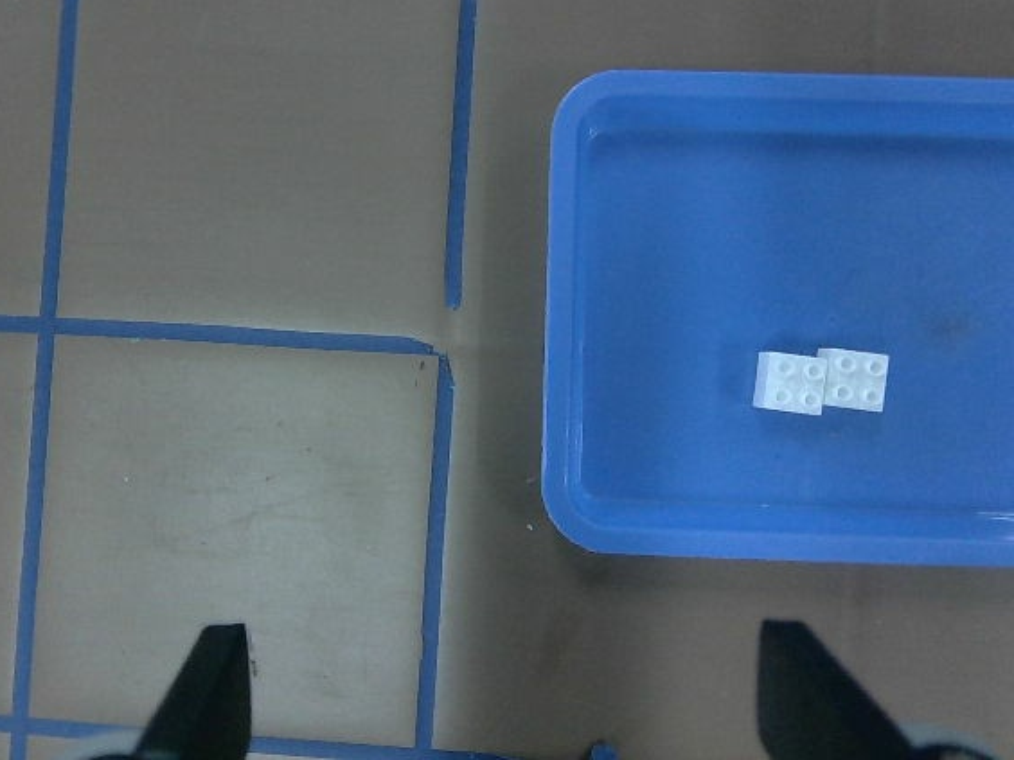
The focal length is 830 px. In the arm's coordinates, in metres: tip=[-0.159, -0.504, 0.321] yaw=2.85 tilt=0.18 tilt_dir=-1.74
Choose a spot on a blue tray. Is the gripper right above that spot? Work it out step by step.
Blue tray: at (739, 216)
Going straight down, the gripper lands at: (483, 464)
Gap right in the picture ≈ 0.152 m
Gap up in the picture ≈ 0.143 m
Picture right, in the arm's axes = (cos(yaw), sin(yaw)) = (cos(2.85), sin(2.85)) = (-0.958, 0.287)
Picture up, in the arm's axes = (-sin(yaw), cos(yaw)) = (-0.287, -0.958)
Move = gap right × picture right + gap up × picture up = 0.152 × (-0.958, 0.287) + 0.143 × (-0.287, -0.958) = (-0.187, -0.093) m
Target = tip + move = (-0.159, -0.504) + (-0.187, -0.093) = (-0.346, -0.597) m
Distance to move = √((-0.187)² + (-0.093)²) = 0.209 m
Lined up (within 0.02 m)? 0.209 ≥ 0.02, so no
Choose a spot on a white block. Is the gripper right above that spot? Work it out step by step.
White block: at (788, 381)
Going straight down, the gripper lands at: (483, 464)
Gap right in the picture ≈ 0.171 m
Gap up in the picture ≈ 0.046 m
Picture right, in the arm's axes = (cos(yaw), sin(yaw)) = (cos(2.85), sin(2.85)) = (-0.958, 0.287)
Picture up, in the arm's axes = (-sin(yaw), cos(yaw)) = (-0.287, -0.958)
Move = gap right × picture right + gap up × picture up = 0.171 × (-0.958, 0.287) + 0.046 × (-0.287, -0.958) = (-0.177, 0.005) m
Target = tip + move = (-0.159, -0.504) + (-0.177, 0.005) = (-0.336, -0.499) m
Distance to move = √((-0.177)² + 0.005²) = 0.177 m
Lined up (within 0.02 m)? 0.177 ≥ 0.02, so no
